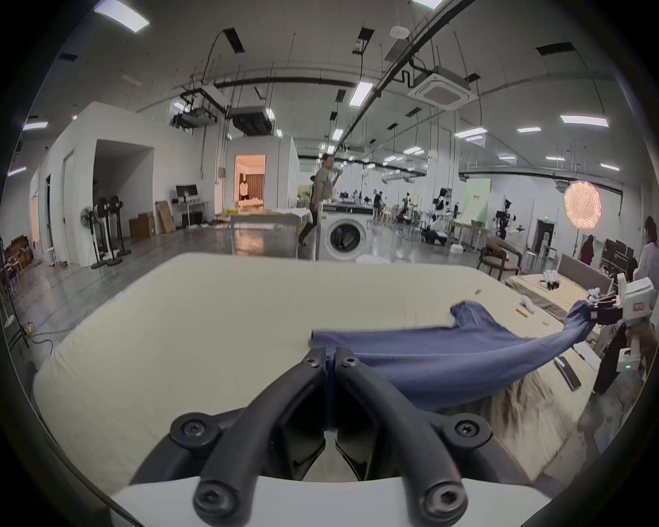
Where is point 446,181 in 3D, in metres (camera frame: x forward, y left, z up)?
(6.119, -4.434, 3.139)

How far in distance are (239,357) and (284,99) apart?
900.5 centimetres

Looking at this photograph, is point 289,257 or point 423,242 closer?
point 289,257

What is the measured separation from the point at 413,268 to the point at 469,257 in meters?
4.076

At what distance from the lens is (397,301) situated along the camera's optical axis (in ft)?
2.261

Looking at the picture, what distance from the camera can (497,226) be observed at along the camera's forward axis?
333.6cm

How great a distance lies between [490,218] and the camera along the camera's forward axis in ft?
13.445

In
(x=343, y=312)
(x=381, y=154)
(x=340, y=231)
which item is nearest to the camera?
(x=343, y=312)

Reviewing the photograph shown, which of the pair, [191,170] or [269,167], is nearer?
[191,170]

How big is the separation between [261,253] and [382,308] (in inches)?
108.18

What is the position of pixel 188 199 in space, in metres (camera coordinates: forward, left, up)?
(4.640, 4.261, 1.946)

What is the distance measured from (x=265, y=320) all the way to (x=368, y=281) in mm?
487

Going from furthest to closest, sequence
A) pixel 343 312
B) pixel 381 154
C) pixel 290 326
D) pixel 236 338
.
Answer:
1. pixel 381 154
2. pixel 343 312
3. pixel 290 326
4. pixel 236 338

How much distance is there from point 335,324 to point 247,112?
6.188m

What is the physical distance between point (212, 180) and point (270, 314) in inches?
261.93

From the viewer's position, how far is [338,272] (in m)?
0.908

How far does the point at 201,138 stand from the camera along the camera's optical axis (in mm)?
4645

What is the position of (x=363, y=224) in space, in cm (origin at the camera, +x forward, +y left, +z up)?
(216.6, -37.9, 45.2)

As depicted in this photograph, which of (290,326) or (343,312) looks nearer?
(290,326)

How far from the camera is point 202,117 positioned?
3.759m

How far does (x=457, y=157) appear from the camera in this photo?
578.3 cm

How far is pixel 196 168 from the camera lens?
4.964 m

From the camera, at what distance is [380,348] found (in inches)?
17.27
